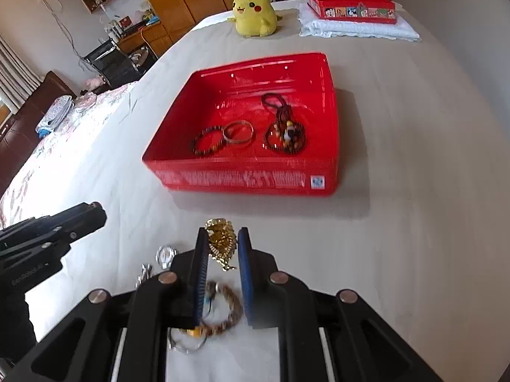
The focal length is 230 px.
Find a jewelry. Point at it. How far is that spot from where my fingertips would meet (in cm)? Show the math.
Where the fingertips would meet: at (224, 241), depth ≈ 12.9 cm
Jewelry: at (242, 121), depth ≈ 36.7 cm
Ahead = object depth - fingertip depth = 36.7 - 12.9 = 23.8 cm
Right of the fingertips ≈ 3.0 cm
Down from the fingertips ≈ -13.2 cm
Distance = √(ahead² + right² + down²) = √(23.8² + 3.0² + (-13.2)²) = 27.4 cm
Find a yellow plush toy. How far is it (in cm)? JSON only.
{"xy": [256, 17], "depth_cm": 50.8}
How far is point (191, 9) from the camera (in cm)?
174.0
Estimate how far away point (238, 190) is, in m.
0.29
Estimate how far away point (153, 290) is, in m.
0.07
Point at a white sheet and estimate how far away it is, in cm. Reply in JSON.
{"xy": [398, 253], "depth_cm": 17.4}
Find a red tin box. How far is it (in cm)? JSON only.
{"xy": [217, 96], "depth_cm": 44.1}
